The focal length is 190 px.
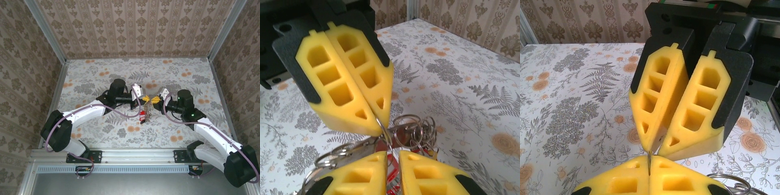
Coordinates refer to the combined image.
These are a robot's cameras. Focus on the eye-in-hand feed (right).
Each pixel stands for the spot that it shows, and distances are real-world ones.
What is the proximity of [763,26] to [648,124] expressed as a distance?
8.3 centimetres

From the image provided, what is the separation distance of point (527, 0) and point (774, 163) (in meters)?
0.786

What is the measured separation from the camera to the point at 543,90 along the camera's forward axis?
460 mm

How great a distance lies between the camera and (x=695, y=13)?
10.9cm

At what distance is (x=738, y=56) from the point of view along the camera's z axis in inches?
3.58

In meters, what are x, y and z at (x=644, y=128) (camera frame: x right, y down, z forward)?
(-0.003, 0.018, 0.111)

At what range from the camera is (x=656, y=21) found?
12.7cm

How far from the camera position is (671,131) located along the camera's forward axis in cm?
10.1

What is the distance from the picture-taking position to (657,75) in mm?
111

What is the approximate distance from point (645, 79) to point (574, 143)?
286 mm

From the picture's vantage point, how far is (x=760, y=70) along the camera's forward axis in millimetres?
122

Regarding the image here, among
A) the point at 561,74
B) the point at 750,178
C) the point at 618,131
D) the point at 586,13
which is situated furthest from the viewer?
the point at 586,13

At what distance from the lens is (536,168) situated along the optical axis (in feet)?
1.031

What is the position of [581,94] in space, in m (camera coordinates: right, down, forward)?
(-0.163, -0.007, 0.441)

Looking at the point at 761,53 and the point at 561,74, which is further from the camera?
the point at 561,74

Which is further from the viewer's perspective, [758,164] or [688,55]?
[758,164]

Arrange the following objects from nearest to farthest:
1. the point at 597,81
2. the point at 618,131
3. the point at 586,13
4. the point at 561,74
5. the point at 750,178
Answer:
the point at 750,178 → the point at 618,131 → the point at 597,81 → the point at 561,74 → the point at 586,13

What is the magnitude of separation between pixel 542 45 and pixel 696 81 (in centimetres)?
68.4

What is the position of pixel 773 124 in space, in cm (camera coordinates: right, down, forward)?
(23.0, 5.0, 35.1)

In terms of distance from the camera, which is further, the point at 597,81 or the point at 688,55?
the point at 597,81

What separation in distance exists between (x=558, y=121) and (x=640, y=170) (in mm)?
364

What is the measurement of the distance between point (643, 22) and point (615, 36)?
114 mm

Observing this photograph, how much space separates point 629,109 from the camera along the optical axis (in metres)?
0.399
